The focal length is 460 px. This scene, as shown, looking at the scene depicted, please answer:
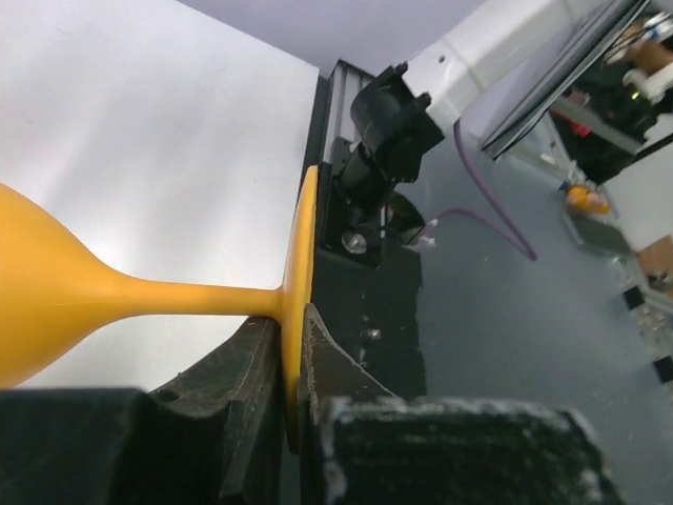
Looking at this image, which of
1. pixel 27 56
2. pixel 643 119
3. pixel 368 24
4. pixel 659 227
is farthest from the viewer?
pixel 659 227

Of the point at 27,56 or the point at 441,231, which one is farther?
the point at 441,231

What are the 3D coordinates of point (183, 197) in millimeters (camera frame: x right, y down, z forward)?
(-150, -54, 436)

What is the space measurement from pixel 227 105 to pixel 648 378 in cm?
64.9

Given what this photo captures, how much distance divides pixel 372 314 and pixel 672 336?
50.2 centimetres

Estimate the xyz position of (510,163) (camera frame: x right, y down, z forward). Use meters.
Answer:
(0.305, -0.157, 0.826)

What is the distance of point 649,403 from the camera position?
0.591 m

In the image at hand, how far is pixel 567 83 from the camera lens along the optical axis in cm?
71.0

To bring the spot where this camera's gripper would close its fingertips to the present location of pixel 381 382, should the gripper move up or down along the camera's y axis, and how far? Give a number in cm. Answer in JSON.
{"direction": "down", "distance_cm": 10.0}

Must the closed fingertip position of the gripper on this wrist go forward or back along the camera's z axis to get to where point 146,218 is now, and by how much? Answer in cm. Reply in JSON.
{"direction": "forward", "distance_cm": 25.3}

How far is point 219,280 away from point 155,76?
0.282 meters

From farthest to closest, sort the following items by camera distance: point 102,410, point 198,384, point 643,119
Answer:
1. point 643,119
2. point 198,384
3. point 102,410

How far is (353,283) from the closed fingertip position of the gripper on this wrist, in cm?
32.6

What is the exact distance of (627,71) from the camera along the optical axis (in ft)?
4.174

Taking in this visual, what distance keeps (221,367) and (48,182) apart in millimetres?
374

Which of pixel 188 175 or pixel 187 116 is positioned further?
pixel 187 116

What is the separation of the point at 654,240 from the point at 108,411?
2.821m

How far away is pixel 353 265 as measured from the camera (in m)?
0.487

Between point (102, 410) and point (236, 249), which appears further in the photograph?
point (236, 249)

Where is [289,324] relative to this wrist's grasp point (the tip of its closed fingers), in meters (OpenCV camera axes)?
(0.003, -0.001, -0.038)

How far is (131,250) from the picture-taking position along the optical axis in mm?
375

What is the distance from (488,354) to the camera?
1.665 feet

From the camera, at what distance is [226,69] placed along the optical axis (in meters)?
0.595

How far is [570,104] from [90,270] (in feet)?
4.521

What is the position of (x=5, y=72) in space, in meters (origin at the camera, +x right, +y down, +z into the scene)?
(-0.323, -0.176, 0.422)

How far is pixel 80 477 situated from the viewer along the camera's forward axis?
1.14 inches

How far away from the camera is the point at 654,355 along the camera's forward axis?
2.163 feet
